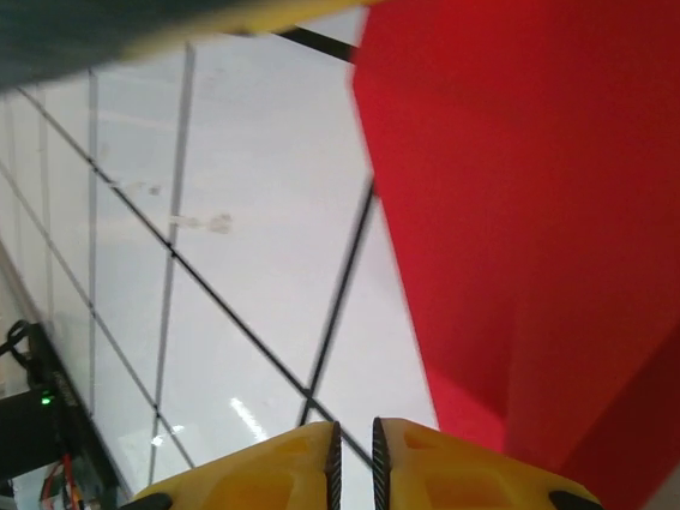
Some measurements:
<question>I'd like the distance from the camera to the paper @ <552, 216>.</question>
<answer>roughly 8.7 cm</answer>
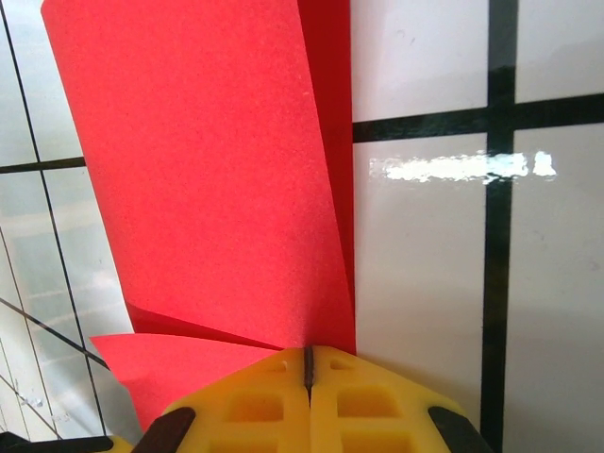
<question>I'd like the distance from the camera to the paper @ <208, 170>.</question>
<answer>roughly 9.7 cm</answer>
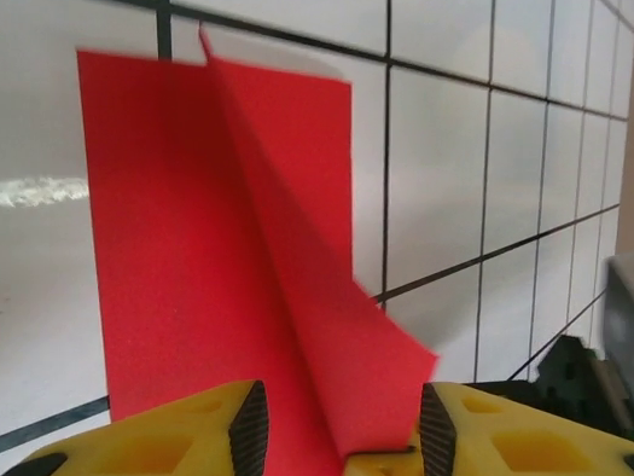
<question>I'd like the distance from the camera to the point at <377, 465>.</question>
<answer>roughly 15.9 cm</answer>
